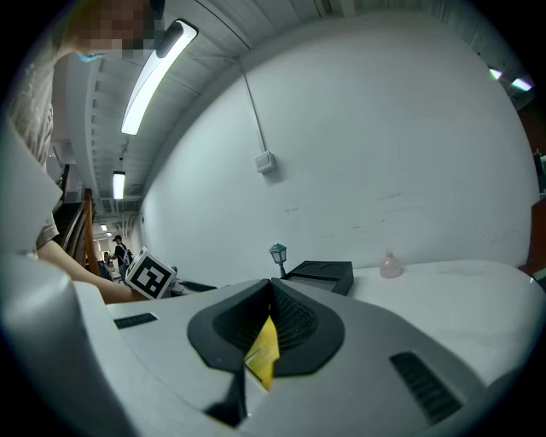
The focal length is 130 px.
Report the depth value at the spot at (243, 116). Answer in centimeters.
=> 70.4
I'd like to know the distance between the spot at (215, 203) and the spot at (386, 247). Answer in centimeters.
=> 100.2
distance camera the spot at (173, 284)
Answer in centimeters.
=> 19.5
